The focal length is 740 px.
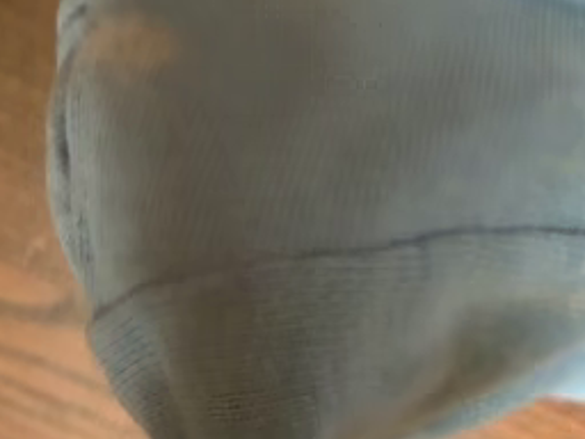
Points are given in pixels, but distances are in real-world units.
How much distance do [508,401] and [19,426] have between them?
0.389 ft

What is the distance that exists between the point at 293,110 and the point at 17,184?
0.207 feet

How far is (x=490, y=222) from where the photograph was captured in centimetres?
13.7

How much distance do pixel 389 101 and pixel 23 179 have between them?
0.251ft

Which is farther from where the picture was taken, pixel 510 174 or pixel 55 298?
pixel 55 298

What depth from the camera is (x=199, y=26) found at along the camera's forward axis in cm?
12.9

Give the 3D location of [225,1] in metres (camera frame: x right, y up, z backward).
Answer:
(-0.012, 0.038, -0.129)

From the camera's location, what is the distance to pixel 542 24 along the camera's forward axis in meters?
0.131

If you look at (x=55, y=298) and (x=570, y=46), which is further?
(x=55, y=298)

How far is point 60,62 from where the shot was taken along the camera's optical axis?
0.446 feet

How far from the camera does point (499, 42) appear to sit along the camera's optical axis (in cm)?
13.2

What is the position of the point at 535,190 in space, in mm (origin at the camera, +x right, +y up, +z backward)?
(44, 5, -137)

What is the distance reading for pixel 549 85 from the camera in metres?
0.133

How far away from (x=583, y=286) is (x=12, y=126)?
0.376 ft

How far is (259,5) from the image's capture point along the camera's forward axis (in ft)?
0.425

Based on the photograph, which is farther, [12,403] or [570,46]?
[12,403]

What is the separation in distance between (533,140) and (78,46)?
8.3 centimetres

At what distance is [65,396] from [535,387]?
10.7cm

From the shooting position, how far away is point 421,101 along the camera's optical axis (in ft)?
0.437

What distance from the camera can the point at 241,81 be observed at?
129mm

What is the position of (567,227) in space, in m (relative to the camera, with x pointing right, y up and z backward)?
(0.050, -0.001, -0.139)
